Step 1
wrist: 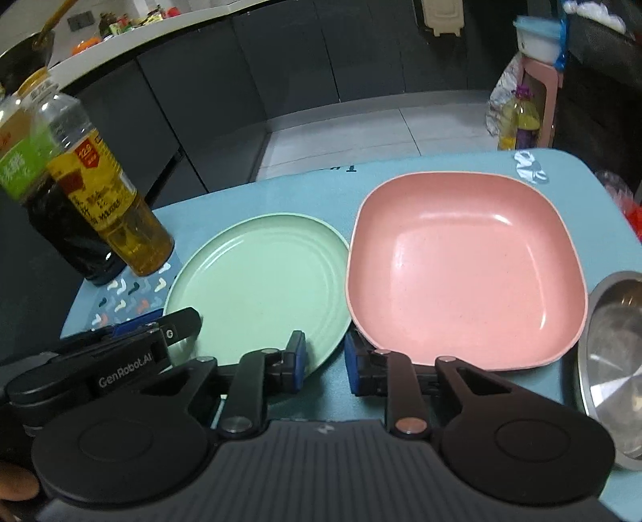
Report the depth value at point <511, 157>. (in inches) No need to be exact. 9 inches.
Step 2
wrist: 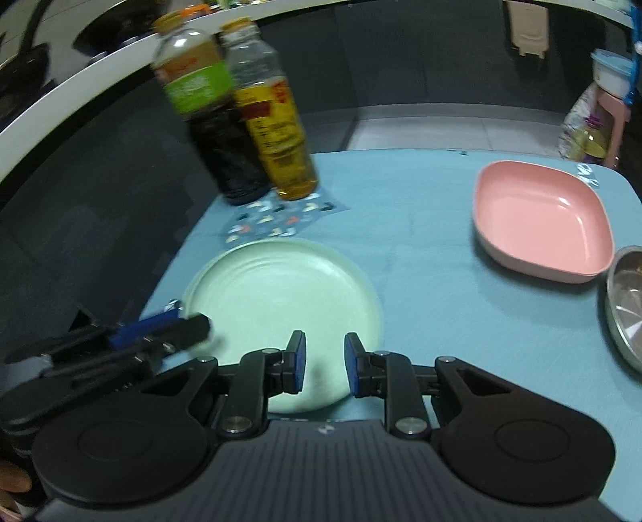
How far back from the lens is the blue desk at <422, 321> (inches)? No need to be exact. 9 inches.
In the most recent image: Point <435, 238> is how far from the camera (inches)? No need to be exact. 10 inches.
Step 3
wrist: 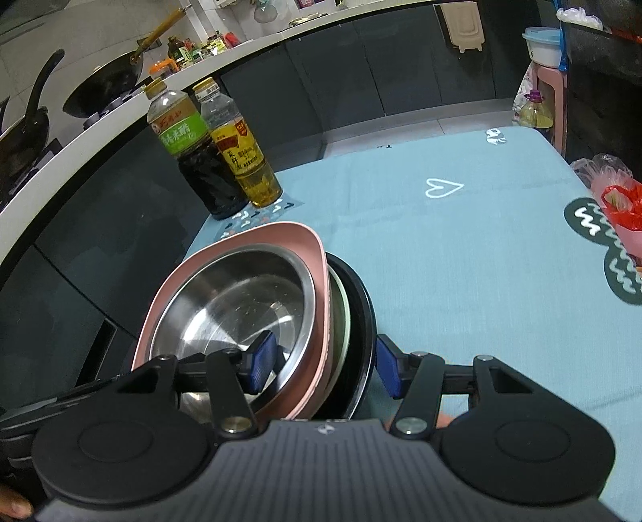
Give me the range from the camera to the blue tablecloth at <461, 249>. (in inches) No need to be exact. 11 inches.
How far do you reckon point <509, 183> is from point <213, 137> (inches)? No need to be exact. 16 inches.
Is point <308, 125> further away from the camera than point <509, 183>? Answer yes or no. Yes.
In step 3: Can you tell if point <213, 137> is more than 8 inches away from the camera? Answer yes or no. Yes.
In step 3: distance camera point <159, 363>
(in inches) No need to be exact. 3 inches.
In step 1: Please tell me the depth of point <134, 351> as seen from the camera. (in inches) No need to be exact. 4 inches.
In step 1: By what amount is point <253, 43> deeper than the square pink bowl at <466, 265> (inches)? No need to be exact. 37 inches.
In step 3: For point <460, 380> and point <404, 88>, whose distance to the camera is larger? Point <404, 88>.
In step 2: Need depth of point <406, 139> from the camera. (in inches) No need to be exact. 54 inches.
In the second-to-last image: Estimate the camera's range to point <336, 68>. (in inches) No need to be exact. 47 inches.
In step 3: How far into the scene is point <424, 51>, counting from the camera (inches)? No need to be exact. 48 inches.
